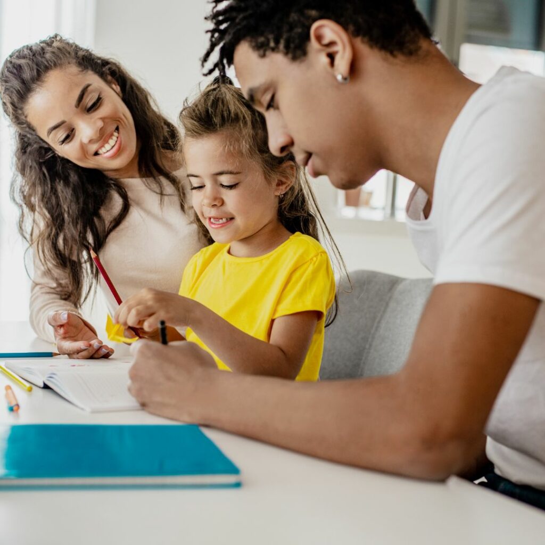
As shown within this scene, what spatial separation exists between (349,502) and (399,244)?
10.7ft

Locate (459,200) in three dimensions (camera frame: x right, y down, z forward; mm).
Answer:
(181, -69, 698)

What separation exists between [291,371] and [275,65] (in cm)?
53

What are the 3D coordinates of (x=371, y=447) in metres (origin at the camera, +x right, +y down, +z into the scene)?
(0.09, 0.16, 0.68)

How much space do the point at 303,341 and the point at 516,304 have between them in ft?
2.04

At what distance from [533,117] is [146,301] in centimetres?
58

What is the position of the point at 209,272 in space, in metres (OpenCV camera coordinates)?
(-0.13, 0.00, 1.49)

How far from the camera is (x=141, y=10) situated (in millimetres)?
3250

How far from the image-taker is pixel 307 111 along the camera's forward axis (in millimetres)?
844

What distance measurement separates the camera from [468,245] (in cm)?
66

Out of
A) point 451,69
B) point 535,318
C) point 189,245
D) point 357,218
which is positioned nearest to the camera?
point 535,318

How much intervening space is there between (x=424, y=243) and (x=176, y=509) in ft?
1.70

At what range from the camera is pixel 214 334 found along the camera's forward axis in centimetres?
110

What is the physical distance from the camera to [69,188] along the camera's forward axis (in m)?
1.83

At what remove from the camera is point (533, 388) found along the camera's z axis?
77 centimetres

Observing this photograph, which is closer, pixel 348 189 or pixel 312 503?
pixel 312 503

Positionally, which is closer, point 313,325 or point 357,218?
point 313,325

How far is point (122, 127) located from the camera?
175 centimetres

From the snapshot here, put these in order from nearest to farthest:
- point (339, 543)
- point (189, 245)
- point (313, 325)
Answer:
point (339, 543), point (313, 325), point (189, 245)

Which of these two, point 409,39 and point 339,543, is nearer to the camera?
point 339,543

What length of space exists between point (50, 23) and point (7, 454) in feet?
8.88

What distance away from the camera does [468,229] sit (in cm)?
67

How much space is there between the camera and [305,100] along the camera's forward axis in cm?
84
